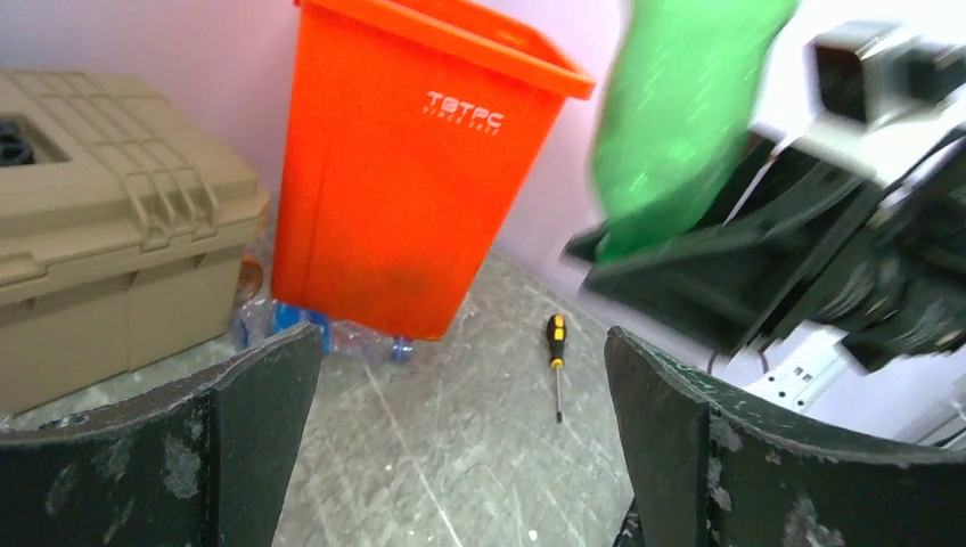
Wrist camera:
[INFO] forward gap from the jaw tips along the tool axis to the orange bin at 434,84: 13.4 in.
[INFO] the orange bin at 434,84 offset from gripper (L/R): 1.6 in to the left.
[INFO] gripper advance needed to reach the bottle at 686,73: 3.5 in.
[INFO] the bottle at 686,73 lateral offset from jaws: 3.1 in to the right.
